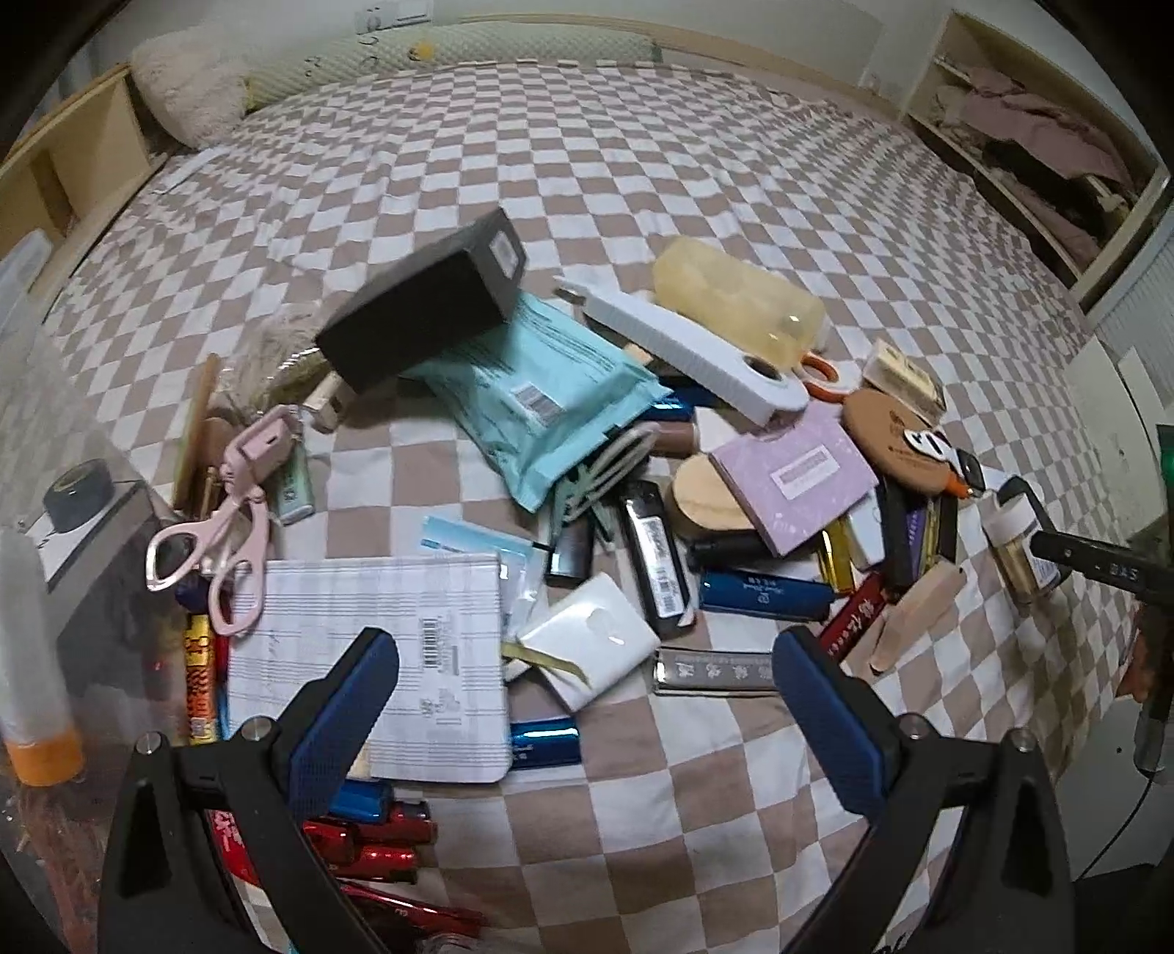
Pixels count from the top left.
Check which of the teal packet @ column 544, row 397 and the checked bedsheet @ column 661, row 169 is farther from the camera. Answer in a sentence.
Measured from the camera, the farther of the teal packet @ column 544, row 397 and the checked bedsheet @ column 661, row 169 is the checked bedsheet.

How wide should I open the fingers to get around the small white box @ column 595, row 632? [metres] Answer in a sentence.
Width-wise, the small white box @ column 595, row 632 comes in at 0.050 metres.

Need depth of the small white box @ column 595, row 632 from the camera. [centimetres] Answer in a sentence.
Looking through the camera, the small white box @ column 595, row 632 is about 18.8 centimetres away.

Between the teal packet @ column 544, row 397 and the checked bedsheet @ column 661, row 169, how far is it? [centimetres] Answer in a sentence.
Going straight from the checked bedsheet @ column 661, row 169 to the teal packet @ column 544, row 397 covers 37.5 centimetres.

